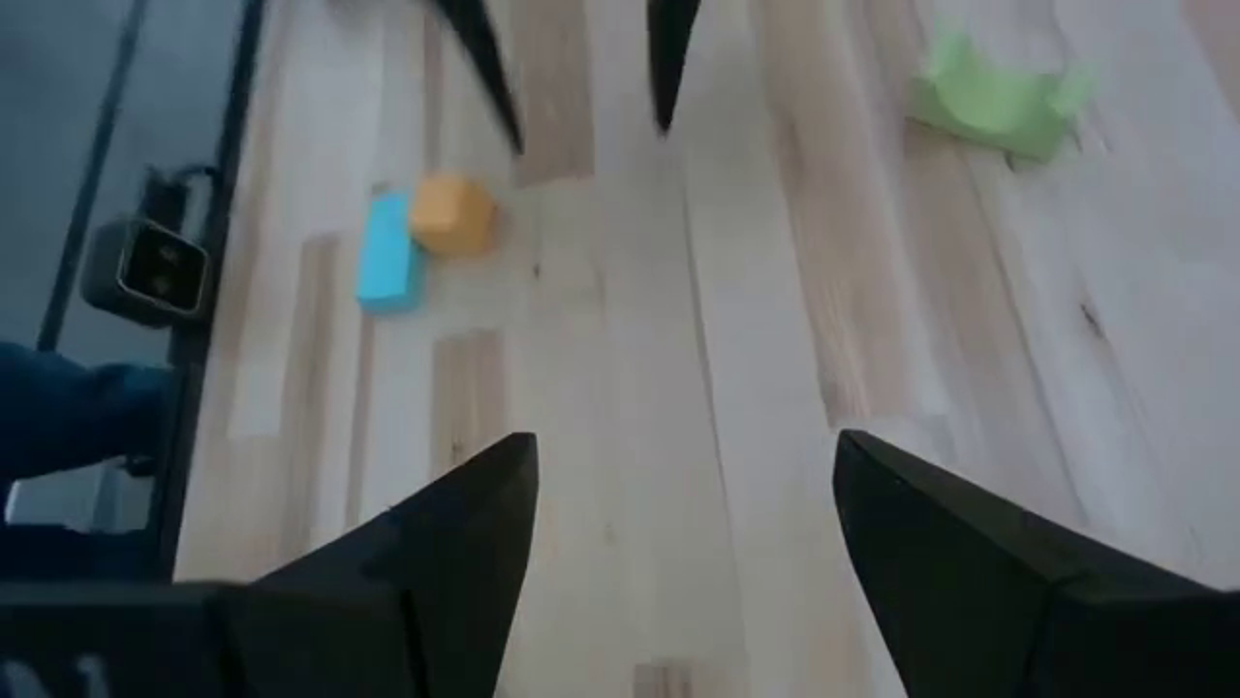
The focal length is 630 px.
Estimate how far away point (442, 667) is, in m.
0.07
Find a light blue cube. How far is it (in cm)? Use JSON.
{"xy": [390, 264], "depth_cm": 31.2}
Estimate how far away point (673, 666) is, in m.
0.23
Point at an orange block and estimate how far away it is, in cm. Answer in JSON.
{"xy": [454, 206], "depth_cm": 29.6}
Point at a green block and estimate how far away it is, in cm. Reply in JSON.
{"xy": [1010, 109], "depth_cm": 25.6}
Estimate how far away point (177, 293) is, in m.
0.33
